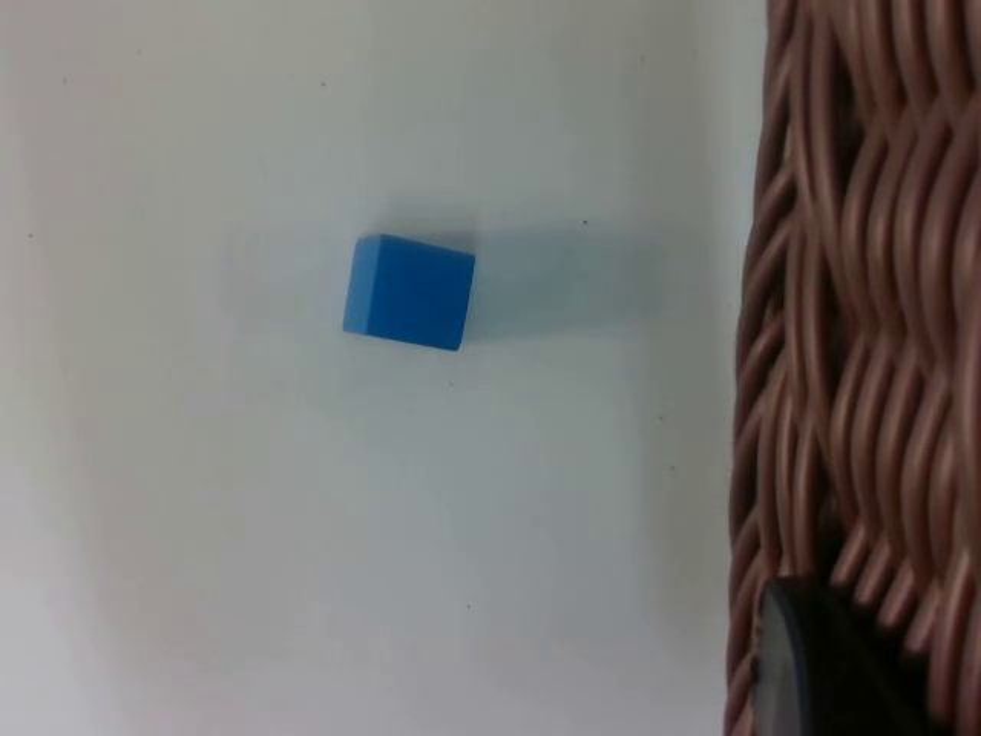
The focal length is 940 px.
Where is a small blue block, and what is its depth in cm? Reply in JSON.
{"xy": [410, 287], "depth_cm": 26.7}
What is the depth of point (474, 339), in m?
0.306
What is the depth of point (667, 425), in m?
0.334
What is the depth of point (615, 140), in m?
0.321
